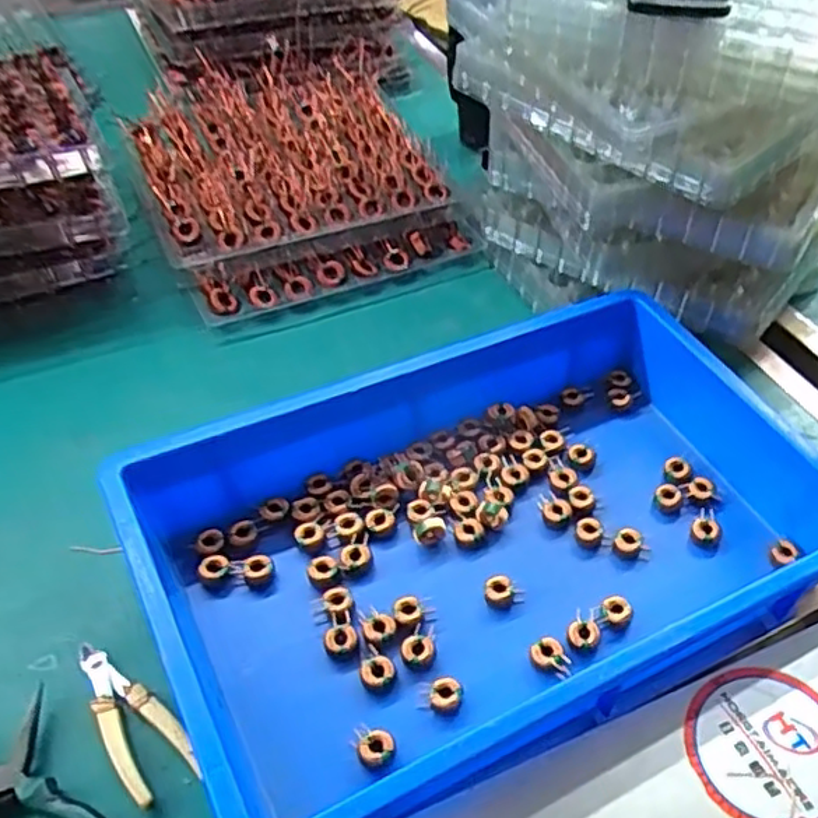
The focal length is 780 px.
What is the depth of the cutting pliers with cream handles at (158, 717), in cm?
47.5
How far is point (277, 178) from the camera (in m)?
0.782
